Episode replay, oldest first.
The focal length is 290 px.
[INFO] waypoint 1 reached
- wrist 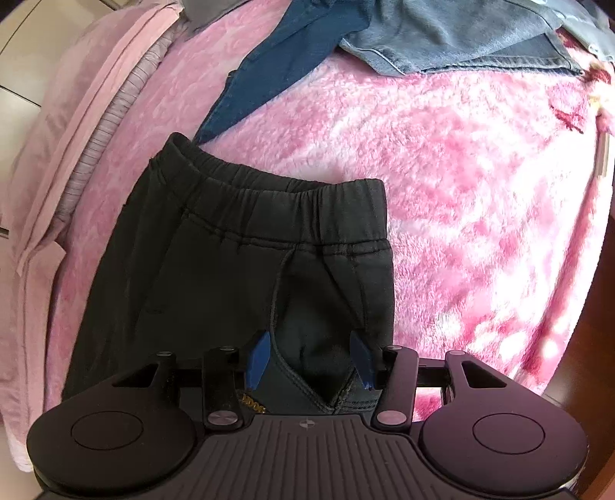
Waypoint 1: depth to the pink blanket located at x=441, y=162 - 7.2 inches.
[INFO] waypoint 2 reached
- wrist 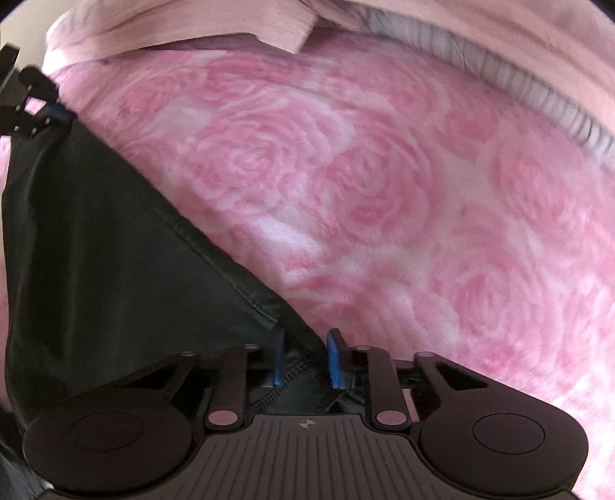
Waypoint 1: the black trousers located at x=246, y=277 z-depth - 8.3 inches.
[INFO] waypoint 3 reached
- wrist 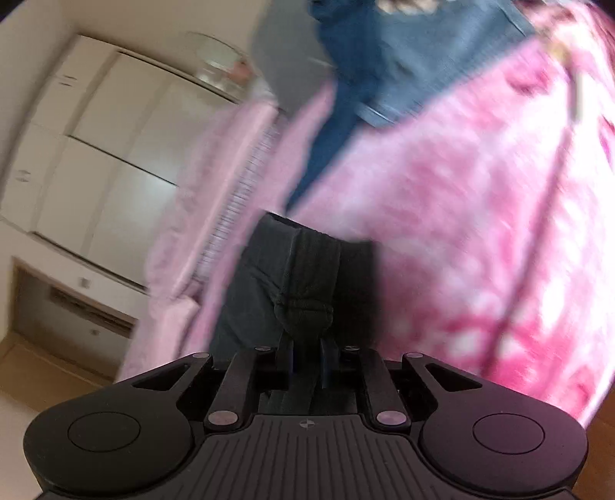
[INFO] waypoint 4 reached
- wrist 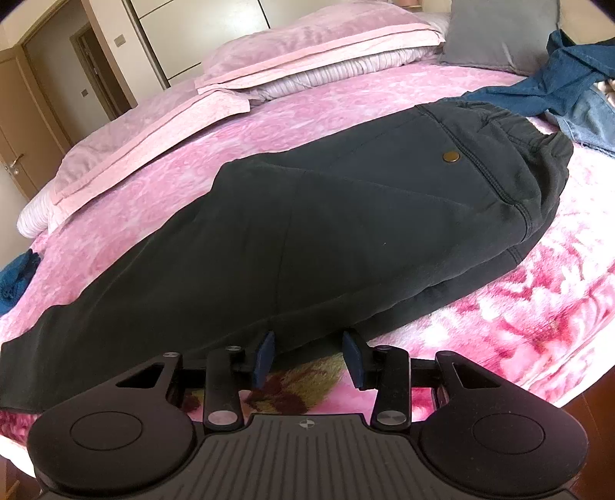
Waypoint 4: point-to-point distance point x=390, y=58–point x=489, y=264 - 31.4 inches.
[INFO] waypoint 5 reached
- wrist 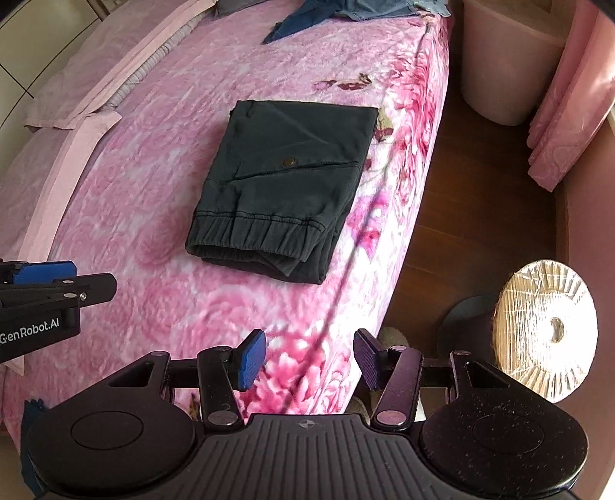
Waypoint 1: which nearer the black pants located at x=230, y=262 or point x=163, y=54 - The black pants located at x=230, y=262.
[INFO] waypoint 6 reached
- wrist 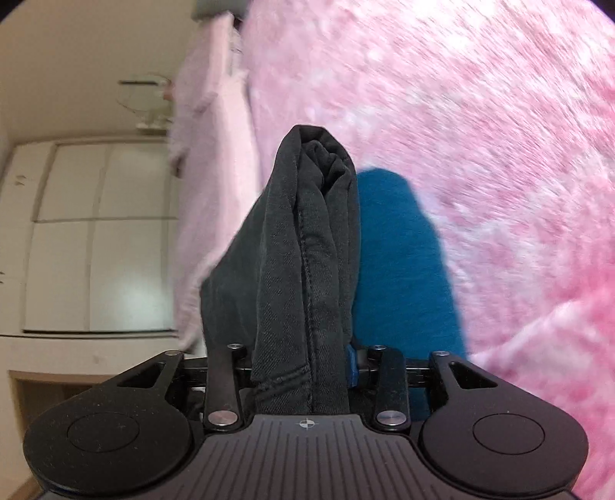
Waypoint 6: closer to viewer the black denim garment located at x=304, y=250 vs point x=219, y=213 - The black denim garment located at x=304, y=250.
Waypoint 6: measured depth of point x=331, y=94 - 12.7 inches.
